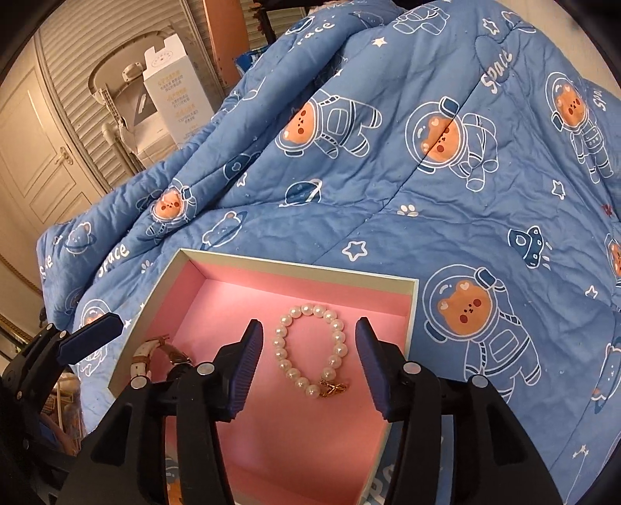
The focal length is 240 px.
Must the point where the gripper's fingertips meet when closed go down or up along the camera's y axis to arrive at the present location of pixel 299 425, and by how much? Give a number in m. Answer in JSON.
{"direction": "down", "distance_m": 0.070}

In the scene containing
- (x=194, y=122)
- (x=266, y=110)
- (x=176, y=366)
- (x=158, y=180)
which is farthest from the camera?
(x=194, y=122)

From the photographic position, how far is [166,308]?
183 millimetres

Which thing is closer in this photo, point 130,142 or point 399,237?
point 399,237

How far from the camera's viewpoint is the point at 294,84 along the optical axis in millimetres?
222

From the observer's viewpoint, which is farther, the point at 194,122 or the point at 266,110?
the point at 194,122

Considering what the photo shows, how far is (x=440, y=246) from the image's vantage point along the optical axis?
0.18 m

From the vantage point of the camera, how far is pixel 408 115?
182 millimetres

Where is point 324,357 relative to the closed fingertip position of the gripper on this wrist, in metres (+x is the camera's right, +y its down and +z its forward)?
(0.009, 0.029, 0.026)

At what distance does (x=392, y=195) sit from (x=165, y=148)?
107.5cm

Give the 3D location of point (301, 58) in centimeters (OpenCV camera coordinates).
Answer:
(-1.0, -24.2, 20.6)

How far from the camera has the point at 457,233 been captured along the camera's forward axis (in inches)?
7.39

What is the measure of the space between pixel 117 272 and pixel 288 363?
261 mm

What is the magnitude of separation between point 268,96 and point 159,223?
0.679 ft

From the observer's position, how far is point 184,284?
0.20 meters

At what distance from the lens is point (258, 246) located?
23.6 centimetres

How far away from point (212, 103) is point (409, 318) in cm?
55.2

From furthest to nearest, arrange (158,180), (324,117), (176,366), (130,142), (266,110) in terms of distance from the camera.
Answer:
(130,142), (158,180), (266,110), (324,117), (176,366)

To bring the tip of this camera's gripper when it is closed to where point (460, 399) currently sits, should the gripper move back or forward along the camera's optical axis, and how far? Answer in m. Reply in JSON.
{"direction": "back", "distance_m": 0.069}

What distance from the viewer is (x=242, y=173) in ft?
0.91

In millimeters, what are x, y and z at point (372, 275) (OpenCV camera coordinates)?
(35, 7, 132)

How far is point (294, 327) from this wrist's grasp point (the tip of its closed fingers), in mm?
49

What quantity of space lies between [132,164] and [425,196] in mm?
1283

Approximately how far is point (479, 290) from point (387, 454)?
135mm

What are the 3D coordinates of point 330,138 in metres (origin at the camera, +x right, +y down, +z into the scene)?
(0.020, -0.122, 0.213)

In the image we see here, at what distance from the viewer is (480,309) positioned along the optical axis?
0.467 feet

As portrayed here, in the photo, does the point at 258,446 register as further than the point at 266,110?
No
